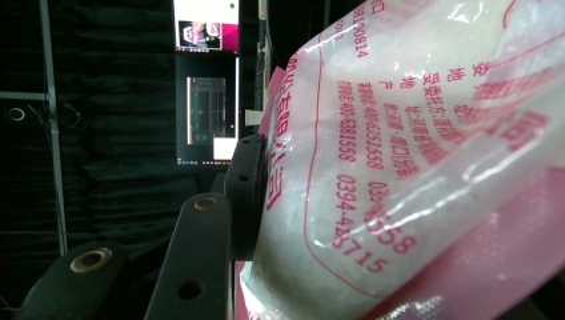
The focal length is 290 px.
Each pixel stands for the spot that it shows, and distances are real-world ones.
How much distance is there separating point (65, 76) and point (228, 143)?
172.5 centimetres

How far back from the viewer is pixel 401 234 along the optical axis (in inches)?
2.65

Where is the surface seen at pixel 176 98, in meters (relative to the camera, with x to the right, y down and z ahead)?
(-0.784, -0.460, 2.134)

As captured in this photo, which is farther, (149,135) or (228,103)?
(149,135)

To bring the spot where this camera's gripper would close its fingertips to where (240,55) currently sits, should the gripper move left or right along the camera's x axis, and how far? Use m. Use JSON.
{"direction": "left", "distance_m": 0.315}

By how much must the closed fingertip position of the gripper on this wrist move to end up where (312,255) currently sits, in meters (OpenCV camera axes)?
(-0.002, 0.022, -0.039)

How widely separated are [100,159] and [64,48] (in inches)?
40.30

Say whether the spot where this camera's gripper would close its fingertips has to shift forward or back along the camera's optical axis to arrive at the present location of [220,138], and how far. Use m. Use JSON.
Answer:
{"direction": "forward", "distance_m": 2.066}

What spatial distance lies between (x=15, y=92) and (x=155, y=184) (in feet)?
4.802

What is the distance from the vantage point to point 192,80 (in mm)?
2113

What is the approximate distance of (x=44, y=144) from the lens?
2.685m

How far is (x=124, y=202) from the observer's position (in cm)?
282.4

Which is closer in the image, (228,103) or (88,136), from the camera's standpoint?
(228,103)

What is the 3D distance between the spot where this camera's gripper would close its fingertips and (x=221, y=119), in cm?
211.6

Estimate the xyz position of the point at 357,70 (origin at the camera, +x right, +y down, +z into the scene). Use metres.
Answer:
(0.037, -0.045, 0.144)

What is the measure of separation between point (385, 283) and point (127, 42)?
3.077m

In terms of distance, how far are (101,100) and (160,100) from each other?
535 mm

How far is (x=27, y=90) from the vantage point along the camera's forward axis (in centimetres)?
259.7

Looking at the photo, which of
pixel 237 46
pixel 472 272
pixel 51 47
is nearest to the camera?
pixel 472 272

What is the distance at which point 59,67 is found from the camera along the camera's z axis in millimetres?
2581

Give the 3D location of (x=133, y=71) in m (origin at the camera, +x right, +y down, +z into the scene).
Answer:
(-1.351, -0.809, 2.615)

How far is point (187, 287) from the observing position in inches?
2.15

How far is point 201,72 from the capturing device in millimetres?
2106

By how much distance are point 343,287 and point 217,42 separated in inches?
89.38

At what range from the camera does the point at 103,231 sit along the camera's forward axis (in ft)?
9.392

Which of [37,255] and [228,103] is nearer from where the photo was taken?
[228,103]

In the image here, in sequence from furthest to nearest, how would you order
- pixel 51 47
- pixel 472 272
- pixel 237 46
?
1. pixel 51 47
2. pixel 237 46
3. pixel 472 272
